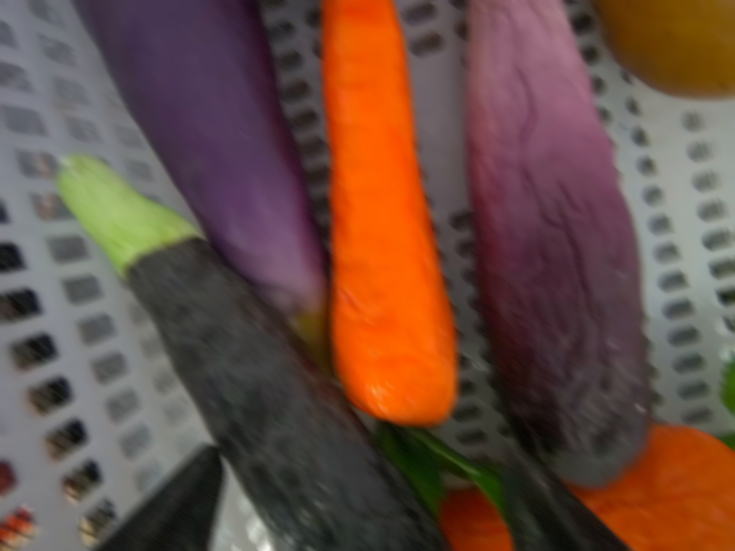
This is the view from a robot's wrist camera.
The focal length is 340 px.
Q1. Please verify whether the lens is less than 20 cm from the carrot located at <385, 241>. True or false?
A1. True.

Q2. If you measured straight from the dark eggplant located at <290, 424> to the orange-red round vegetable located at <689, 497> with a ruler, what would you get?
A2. 11.1 cm.

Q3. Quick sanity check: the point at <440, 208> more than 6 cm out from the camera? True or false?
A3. True.

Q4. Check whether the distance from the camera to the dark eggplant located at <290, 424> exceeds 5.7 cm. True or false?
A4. True.

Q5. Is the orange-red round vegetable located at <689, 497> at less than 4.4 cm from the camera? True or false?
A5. False.

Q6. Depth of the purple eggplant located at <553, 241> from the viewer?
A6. 8.5 cm.

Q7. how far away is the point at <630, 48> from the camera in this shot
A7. 9.2 cm.

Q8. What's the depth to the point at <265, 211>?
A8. 9.8 cm.

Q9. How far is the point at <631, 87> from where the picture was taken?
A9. 11.3 cm.

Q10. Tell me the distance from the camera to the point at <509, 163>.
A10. 8.6 cm.

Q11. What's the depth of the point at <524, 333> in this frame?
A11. 9.1 cm.

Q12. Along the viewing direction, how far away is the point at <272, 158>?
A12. 10.0 cm.

